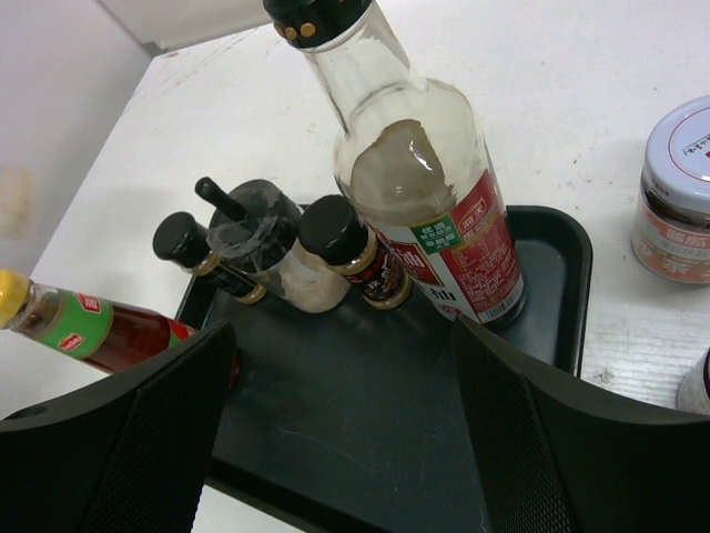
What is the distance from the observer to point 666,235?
0.23m

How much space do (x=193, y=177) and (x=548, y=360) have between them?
0.46 m

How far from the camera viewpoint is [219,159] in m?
0.54

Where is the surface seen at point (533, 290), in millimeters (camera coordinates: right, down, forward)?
(121, 14, 299)

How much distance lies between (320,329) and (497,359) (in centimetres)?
27.0

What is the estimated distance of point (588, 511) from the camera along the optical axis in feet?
0.21

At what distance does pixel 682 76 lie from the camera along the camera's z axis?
318 mm

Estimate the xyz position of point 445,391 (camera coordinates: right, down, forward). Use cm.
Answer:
(6.0, 8.2, 29.7)

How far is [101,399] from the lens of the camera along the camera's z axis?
0.270ft

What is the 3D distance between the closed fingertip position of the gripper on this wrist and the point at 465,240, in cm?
7.7

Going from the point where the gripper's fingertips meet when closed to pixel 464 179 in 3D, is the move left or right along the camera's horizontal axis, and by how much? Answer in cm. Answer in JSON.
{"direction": "right", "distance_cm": 4.7}

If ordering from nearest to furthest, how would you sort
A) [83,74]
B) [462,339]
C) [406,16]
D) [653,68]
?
1. [462,339]
2. [653,68]
3. [406,16]
4. [83,74]

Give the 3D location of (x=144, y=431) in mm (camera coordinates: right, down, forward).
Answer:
(-43, 32, 87)

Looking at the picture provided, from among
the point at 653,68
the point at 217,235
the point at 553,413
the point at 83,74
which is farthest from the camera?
the point at 83,74

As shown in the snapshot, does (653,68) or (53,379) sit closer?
(653,68)

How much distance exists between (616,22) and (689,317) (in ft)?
0.86

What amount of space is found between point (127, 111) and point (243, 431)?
608 millimetres

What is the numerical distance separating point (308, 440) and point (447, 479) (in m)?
0.11

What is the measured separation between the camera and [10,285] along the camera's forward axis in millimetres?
238

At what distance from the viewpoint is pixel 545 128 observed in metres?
0.35

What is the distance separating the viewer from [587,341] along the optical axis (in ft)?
0.89

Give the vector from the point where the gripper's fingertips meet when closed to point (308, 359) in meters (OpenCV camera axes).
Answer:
(-0.034, 0.053, 0.207)

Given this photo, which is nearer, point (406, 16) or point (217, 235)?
point (217, 235)

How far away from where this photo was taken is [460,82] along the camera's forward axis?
0.41m

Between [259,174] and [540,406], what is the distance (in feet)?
1.49

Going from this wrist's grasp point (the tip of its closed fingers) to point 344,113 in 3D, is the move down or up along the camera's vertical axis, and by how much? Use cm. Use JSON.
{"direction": "up", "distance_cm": 7.5}

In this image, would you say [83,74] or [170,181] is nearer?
[170,181]
